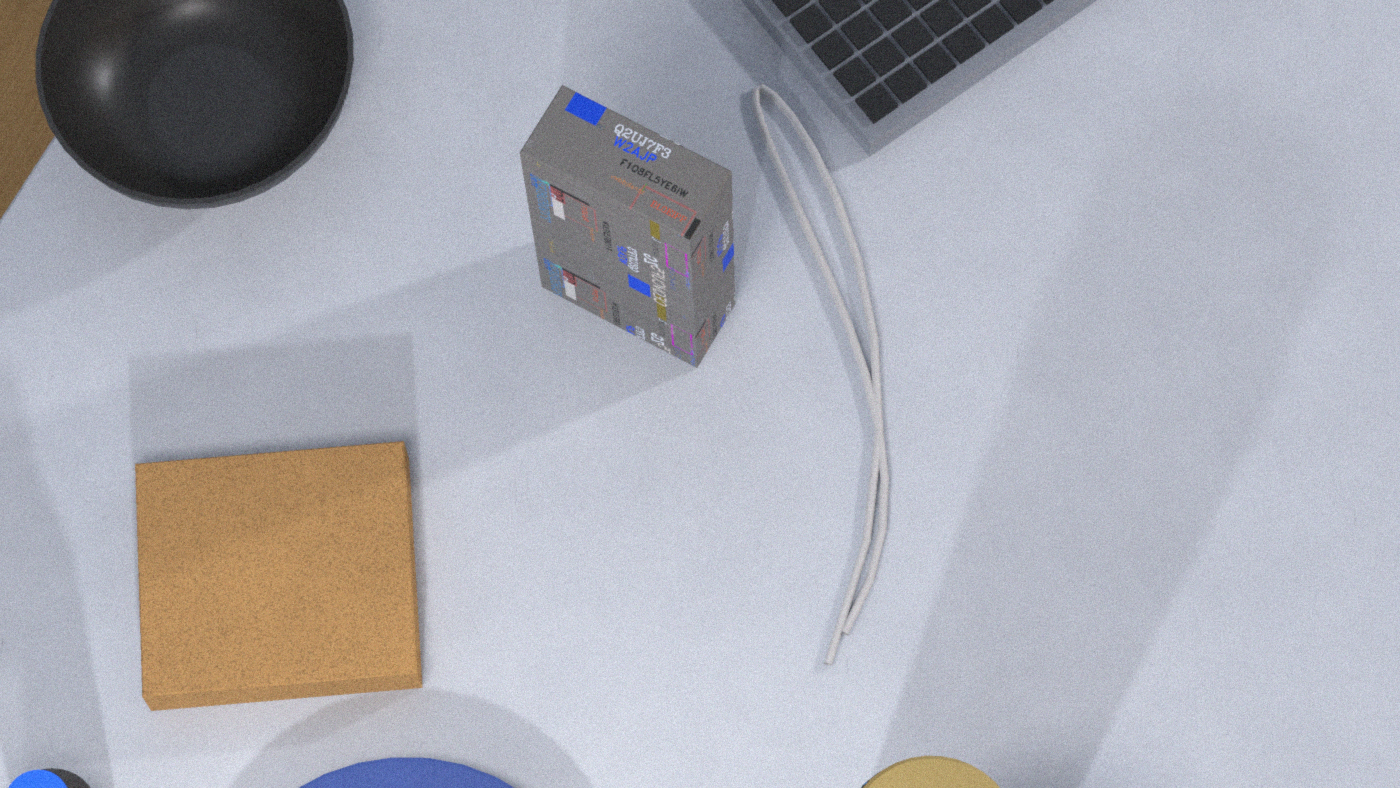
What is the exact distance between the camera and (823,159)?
1.875 metres

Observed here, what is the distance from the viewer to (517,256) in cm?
186.0

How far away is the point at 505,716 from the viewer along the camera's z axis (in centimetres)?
177.6

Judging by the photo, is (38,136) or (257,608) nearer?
(257,608)

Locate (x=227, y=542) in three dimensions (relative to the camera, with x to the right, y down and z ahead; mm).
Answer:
(-234, 74, 1780)

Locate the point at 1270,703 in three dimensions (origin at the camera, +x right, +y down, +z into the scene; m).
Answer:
(0.281, 0.152, 1.771)

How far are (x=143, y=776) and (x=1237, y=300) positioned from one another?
603 millimetres

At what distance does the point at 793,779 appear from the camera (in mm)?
1763

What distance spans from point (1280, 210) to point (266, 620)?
0.561 meters

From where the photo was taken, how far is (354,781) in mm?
1747

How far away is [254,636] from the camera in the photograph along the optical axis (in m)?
1.763

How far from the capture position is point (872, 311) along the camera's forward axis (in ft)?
6.044

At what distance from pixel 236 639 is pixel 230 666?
0.014 m

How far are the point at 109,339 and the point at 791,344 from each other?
13.80 inches

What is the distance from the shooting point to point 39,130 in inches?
106.51

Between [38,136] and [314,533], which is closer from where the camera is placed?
[314,533]

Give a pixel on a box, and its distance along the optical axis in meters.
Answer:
[277,576], 1.774 meters

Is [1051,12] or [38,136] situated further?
[38,136]
